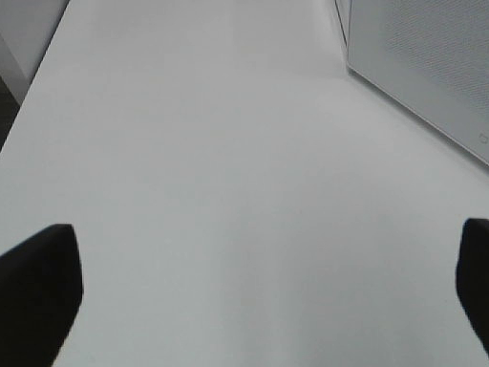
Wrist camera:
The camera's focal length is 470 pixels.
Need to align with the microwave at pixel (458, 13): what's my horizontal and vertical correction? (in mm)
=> Go 148 mm to the right and 29 mm up.
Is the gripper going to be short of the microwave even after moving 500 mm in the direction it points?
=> No.
